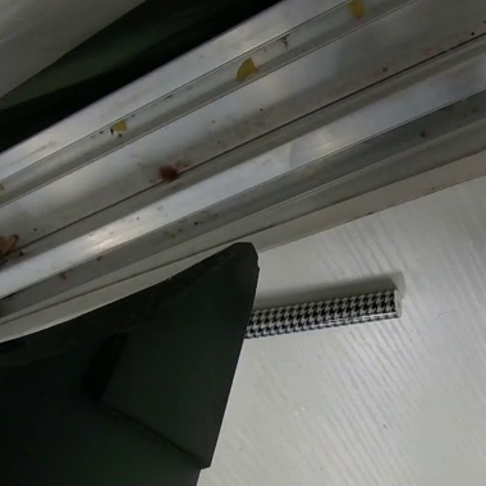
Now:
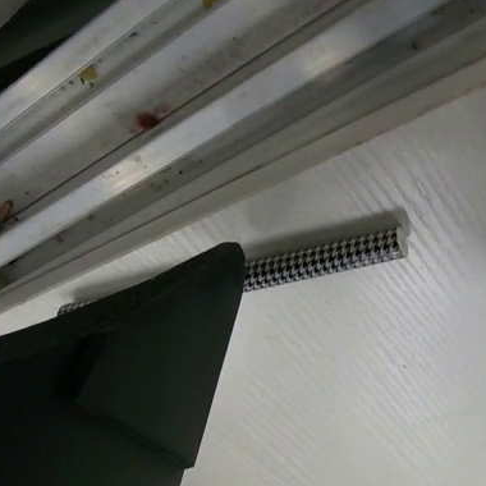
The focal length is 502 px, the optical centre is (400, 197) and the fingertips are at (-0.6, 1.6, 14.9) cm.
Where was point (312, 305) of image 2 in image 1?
[304, 358]
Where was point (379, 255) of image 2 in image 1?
[376, 311]
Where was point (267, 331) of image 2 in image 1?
[258, 382]
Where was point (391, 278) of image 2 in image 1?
[383, 337]
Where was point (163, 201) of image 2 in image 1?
[174, 249]
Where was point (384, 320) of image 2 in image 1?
[371, 378]
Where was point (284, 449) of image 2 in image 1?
out of view
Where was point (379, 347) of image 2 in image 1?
[362, 405]
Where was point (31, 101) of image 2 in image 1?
[60, 145]
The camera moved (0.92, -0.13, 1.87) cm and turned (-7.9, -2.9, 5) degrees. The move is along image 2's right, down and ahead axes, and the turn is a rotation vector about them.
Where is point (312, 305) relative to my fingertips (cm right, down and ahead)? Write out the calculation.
Same point in image 1: (304, 358)
Lens distortion: small
Corrected for the turn = (304, 358) rotated by (7.9, 2.9, -5) degrees = (344, 290)
Disparity in x = 344 - 312 = 32 px
Pixels from centre = 344 - 400 = -56 px
Depth = (focal length * move right - pixels from centre * move ahead) / disparity = (502 * 0.92 - (-56) * 1.87) / 32 = (461.84 - (-104.72)) / 32 = 566.56 / 32 = 17.7 cm
Right of the camera = (x - centre x) * depth / focal length = (312 - 400) * 17.7 / 502 = -3.1 cm
Down from the camera = (y - centre y) * depth / focal length = (305 - 197) * 17.7 / 502 = 3.8 cm
Offset = (right, down, depth) - fingertips = (-3.1, 3.8, 17.7) - (-0.6, 1.6, 14.9) = (-2.5, 2.2, 2.8) cm
Would the fingertips close on that exact spot? no
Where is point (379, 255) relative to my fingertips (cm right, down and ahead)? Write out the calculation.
Same point in image 1: (376, 311)
Lens distortion: small
Corrected for the turn = (376, 311) rotated by (7.9, 2.9, -5) degrees = (408, 241)
Disparity in x = 408 - 379 = 29 px
Pixels from centre = 408 - 400 = 8 px
Depth = (focal length * move right - pixels from centre * move ahead) / disparity = (502 * 0.92 - 8 * 1.87) / 29 = (461.84 - 14.96) / 29 = 446.88 / 29 = 15.4 cm
Right of the camera = (x - centre x) * depth / focal length = (379 - 400) * 15.4 / 502 = -0.6 cm
Down from the camera = (y - centre y) * depth / focal length = (255 - 197) * 15.4 / 502 = 1.8 cm
Offset = (right, down, depth) - fingertips = (-0.6, 1.8, 15.4) - (-0.6, 1.6, 14.9) = (0.0, 0.2, 0.5) cm
Would the fingertips close on that exact spot? yes
